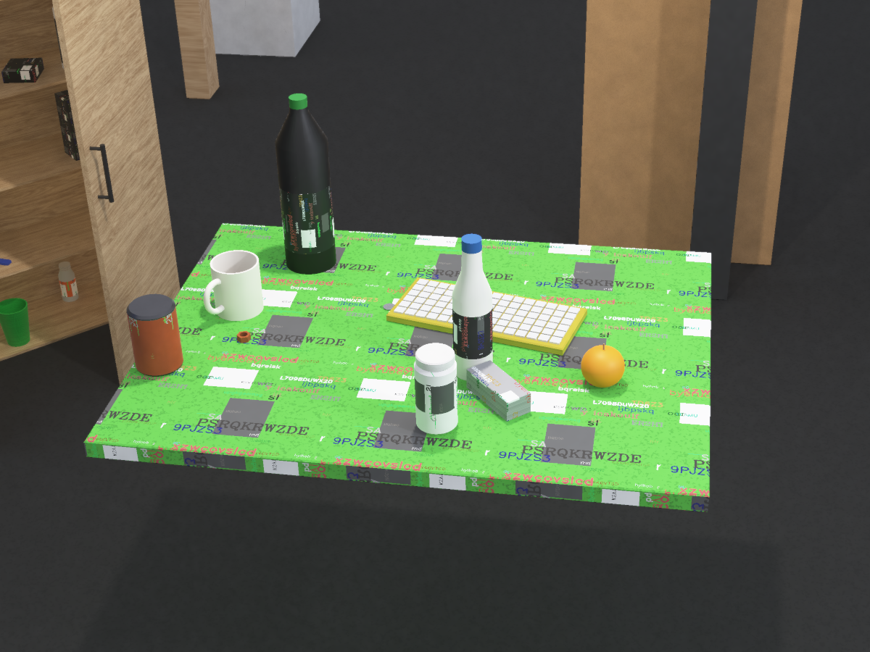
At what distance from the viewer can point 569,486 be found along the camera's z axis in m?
1.912

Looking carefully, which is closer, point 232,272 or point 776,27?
point 232,272

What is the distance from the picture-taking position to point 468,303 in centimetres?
205.2

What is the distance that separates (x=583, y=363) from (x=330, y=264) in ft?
1.816

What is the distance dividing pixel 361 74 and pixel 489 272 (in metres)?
2.794

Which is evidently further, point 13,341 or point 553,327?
point 13,341

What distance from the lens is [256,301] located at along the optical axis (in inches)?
90.10

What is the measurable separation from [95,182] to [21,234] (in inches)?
21.88

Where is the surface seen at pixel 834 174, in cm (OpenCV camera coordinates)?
(122.3, -46.3, 427.2)

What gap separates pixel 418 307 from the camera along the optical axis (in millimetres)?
2279

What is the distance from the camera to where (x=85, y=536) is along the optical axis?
9.589 feet

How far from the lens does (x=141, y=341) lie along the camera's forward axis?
2.121 meters

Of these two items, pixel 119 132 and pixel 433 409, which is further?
pixel 119 132

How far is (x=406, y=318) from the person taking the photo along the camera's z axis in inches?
88.93

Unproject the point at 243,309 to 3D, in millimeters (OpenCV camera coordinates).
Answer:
(-313, -27, 2280)

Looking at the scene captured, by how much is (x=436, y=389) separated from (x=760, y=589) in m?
1.094

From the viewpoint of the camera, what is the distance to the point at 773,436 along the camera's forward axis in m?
3.158
